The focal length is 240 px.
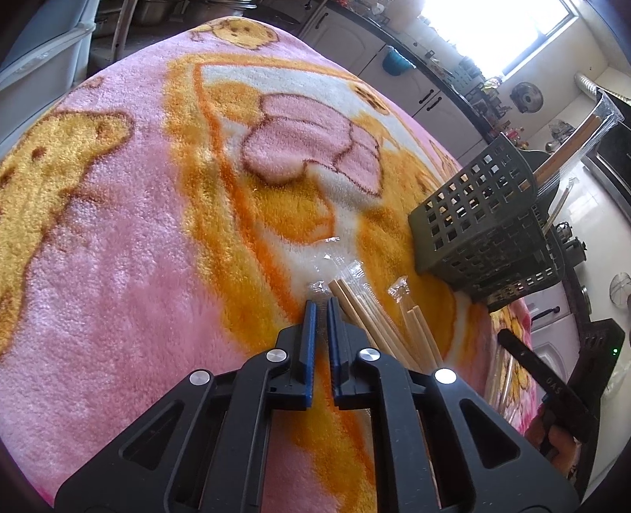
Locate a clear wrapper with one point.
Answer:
(318, 287)

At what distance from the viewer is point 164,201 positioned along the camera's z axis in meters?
0.100

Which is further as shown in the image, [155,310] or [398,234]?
[398,234]

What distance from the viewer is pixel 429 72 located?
3.147 feet

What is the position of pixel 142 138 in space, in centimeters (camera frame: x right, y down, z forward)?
(-10.1, -6.8, 10.4)

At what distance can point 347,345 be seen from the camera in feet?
0.285

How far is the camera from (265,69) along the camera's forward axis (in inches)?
8.53

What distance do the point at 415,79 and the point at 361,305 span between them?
1454 mm

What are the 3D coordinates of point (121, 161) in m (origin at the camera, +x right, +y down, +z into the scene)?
(-0.103, -0.049, 0.092)

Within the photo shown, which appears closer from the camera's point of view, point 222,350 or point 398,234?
point 222,350

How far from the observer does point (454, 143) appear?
1230 mm

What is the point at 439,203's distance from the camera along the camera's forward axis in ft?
0.617

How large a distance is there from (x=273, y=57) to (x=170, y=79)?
0.186 meters

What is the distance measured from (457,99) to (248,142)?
1488 mm

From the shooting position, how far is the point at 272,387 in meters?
0.069

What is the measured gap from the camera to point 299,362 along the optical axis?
0.260 ft

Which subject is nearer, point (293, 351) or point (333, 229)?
point (293, 351)

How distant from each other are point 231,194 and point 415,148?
338 millimetres
